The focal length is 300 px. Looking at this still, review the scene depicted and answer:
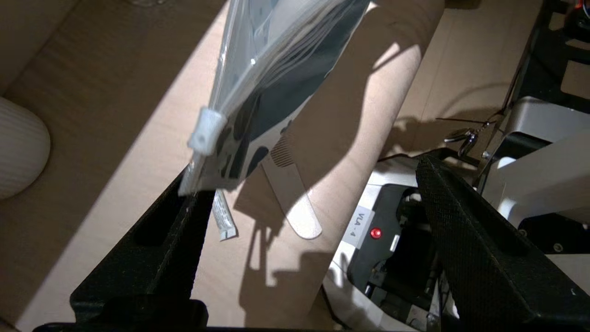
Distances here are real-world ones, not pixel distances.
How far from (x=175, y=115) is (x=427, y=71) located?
40.82 inches

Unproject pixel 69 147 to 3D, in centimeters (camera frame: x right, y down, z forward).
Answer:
(-21.0, -2.2, 27.7)

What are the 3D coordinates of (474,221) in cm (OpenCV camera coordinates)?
(5.4, 1.5, 8.9)

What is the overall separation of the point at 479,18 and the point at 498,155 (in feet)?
3.379

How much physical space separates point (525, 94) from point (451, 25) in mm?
915

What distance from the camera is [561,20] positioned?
1.302 feet

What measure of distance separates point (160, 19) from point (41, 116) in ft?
0.490

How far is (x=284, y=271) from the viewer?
0.244 m

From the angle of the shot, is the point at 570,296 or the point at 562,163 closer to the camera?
the point at 570,296

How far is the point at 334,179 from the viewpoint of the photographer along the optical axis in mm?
261

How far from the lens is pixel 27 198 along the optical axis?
26.5cm

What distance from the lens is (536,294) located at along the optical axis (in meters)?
0.067

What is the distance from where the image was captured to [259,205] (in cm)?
25.6

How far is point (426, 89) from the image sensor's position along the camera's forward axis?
3.473 feet

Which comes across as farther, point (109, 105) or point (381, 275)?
point (381, 275)

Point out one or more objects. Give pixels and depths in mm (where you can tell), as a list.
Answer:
- bag (258, 82)
- white comb (290, 193): 257 mm
- small sachet (224, 218): 253 mm

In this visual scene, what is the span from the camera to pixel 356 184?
10.47 inches
